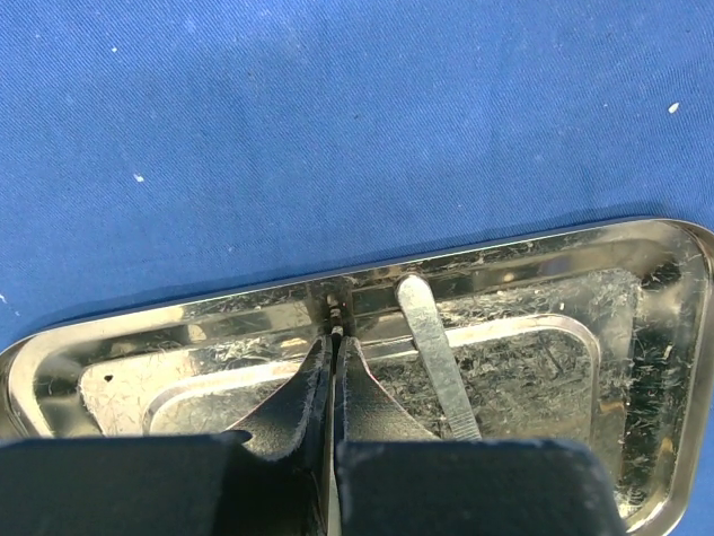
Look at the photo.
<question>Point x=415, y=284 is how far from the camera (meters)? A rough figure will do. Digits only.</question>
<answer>0.14</answer>
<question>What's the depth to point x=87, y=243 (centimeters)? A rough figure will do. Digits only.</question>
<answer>13</answer>
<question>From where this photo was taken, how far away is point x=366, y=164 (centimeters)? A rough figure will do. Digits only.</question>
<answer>13</answer>
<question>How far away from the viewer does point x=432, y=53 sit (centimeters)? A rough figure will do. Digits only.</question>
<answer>12</answer>
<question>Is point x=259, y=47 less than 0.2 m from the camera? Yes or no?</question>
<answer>yes</answer>
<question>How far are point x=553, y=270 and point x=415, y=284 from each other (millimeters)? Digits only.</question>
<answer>46</answer>
